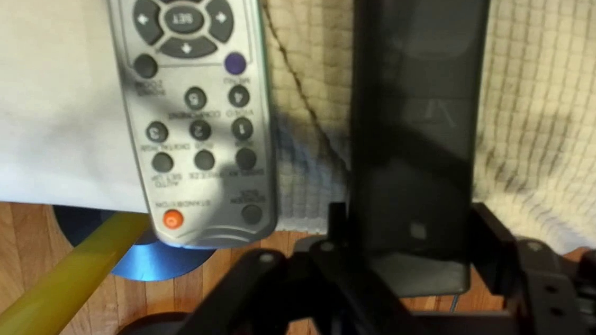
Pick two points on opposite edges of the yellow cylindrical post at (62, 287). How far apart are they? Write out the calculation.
Physical size ~ 6.2 cm
Edges: (46, 274), (82, 305)
Size in pixels = sqrt((82 - 46)**2 + (305 - 274)**2) = 48 px
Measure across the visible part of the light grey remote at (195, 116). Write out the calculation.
Physical size ~ 4.9 cm
Edges: (129, 124), (269, 109)
Size in pixels = sqrt((269 - 129)**2 + (124 - 109)**2) = 141 px
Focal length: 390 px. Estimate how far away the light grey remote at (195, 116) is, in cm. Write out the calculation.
Distance from the camera = focal length * physical size / size in pixels = 390 * 4.9 / 141 = 13.6 cm
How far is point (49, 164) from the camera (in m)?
0.171
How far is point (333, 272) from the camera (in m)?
0.106
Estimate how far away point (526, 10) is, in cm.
16.1
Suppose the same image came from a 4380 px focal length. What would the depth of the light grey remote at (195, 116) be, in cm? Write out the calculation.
Distance from the camera = focal length * physical size / size in pixels = 4380 * 4.9 / 141 = 152.2 cm
